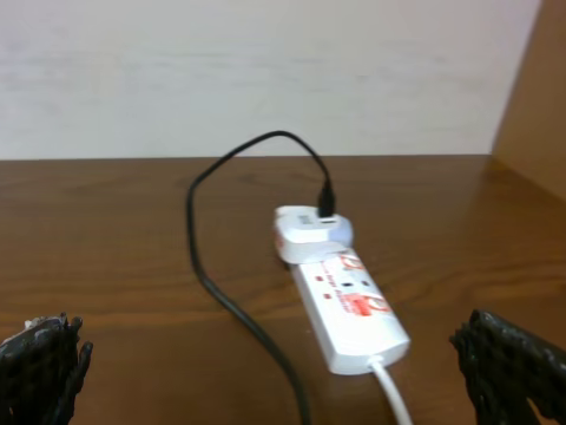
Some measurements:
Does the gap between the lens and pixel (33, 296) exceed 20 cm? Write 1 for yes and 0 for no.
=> 1
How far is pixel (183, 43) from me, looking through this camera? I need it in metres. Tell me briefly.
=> Looking through the camera, pixel (183, 43) is about 0.523 m away.
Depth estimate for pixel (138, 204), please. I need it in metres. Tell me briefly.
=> The camera sees pixel (138, 204) at a depth of 0.473 m.
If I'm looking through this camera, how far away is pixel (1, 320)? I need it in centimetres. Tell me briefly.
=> The camera sees pixel (1, 320) at a depth of 29.8 cm.
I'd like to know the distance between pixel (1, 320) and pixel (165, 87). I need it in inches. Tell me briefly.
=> The estimated distance from pixel (165, 87) to pixel (1, 320) is 14.7 in.
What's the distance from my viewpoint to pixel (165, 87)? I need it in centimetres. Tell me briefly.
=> Pixel (165, 87) appears at a camera distance of 54.8 cm.
